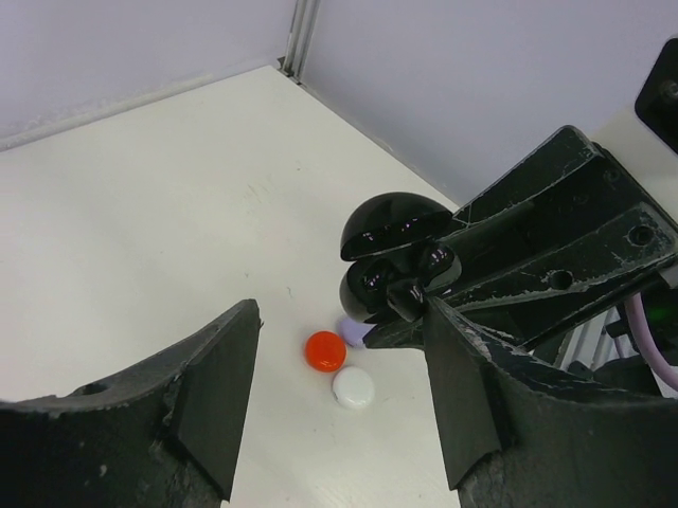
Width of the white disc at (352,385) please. Roughly 4.9 centimetres
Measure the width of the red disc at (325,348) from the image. Roughly 4.7 centimetres
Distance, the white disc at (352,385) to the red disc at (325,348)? Roughly 5.2 centimetres
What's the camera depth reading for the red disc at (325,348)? Roughly 48.2 centimetres
